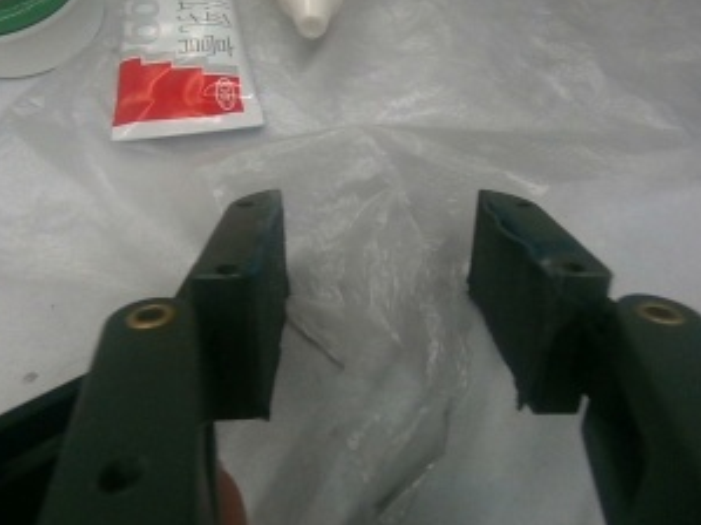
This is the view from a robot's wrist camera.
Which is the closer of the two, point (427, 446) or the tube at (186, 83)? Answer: Point (427, 446).
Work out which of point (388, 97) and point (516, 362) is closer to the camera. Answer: Point (516, 362).
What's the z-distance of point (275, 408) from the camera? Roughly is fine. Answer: Roughly 0.09m.
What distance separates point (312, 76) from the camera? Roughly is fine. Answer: Roughly 0.13m.
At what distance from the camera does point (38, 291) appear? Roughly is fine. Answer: Roughly 0.10m.
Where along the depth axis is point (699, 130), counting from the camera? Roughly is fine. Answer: Roughly 0.12m.
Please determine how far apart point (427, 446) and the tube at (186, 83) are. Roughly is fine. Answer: Roughly 0.09m.
